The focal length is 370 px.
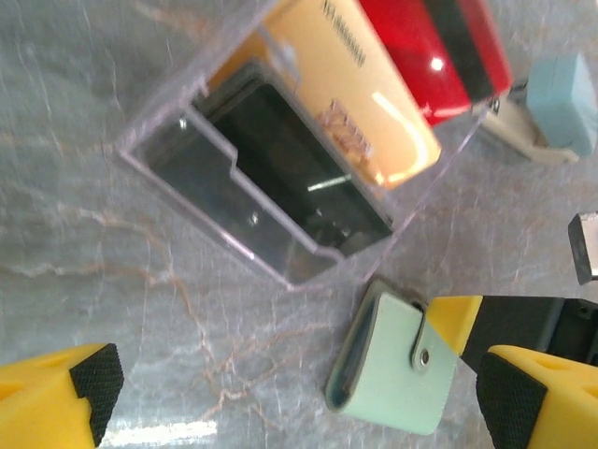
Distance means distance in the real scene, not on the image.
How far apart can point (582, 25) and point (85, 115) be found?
1.699ft

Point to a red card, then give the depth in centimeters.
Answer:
(439,47), 14.7 centimeters

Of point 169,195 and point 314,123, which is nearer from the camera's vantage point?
point 314,123

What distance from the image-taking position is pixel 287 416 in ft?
0.648

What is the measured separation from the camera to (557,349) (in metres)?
0.186

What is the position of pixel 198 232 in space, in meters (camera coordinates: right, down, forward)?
(-0.041, 0.003, 0.157)

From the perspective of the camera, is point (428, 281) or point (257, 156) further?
point (428, 281)

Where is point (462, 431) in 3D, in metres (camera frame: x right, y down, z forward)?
(0.150, 0.183, 0.324)

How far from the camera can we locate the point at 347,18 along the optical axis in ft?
0.406

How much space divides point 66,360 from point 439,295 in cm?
25.7

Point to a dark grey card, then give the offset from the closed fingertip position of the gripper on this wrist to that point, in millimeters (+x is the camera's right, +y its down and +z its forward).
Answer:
[290,168], offset (-3, -55, 41)

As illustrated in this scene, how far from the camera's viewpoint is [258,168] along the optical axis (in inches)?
5.16

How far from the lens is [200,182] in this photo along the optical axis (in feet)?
0.451

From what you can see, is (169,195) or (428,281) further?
(428,281)

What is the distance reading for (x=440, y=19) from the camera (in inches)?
5.54

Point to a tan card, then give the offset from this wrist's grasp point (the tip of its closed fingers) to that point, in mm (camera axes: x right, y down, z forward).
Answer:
[365,103], offset (27, -82, 49)

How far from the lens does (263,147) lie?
127mm

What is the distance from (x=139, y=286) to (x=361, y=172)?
4.05 inches

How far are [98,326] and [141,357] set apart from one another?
2.2 cm

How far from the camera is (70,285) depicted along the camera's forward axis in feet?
0.426
